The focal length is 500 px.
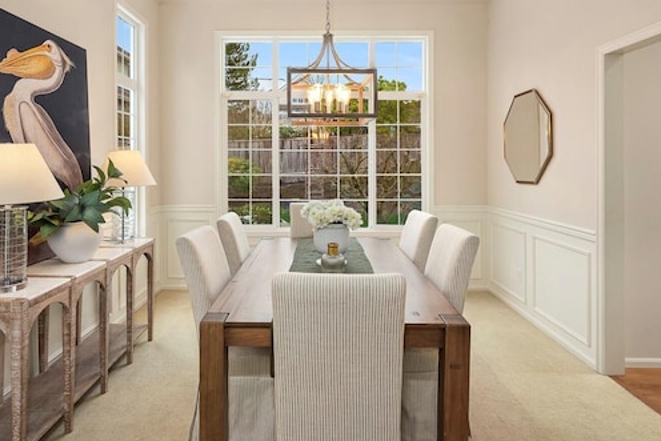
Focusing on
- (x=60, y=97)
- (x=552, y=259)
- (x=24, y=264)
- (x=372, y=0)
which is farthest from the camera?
(x=372, y=0)

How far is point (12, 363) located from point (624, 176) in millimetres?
3627

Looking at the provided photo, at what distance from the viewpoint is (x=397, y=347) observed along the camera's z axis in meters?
1.69

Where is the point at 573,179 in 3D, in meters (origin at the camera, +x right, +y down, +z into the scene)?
(1.74, -0.30, 3.72)

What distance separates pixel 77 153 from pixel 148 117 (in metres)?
1.64

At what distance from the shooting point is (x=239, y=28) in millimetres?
5247

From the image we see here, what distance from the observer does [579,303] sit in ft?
12.1

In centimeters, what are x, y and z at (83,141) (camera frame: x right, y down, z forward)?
(-173, -55, 338)

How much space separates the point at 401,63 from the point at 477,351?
10.5 feet

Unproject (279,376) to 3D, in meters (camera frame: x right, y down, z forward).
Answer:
(-0.18, 0.53, 1.72)

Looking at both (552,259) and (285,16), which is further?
(285,16)

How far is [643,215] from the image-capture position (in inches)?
137

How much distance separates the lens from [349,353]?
1.68m

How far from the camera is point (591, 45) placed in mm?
3483

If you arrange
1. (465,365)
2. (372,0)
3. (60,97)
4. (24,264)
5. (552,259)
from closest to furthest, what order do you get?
(465,365)
(24,264)
(60,97)
(552,259)
(372,0)

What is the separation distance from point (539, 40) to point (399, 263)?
2506 millimetres

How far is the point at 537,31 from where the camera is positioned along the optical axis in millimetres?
4287

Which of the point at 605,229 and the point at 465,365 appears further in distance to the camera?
the point at 605,229

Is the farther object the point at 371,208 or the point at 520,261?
the point at 371,208

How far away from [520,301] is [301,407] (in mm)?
3489

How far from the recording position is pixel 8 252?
212 cm

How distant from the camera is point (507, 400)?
2.98 metres

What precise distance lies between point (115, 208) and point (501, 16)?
407cm
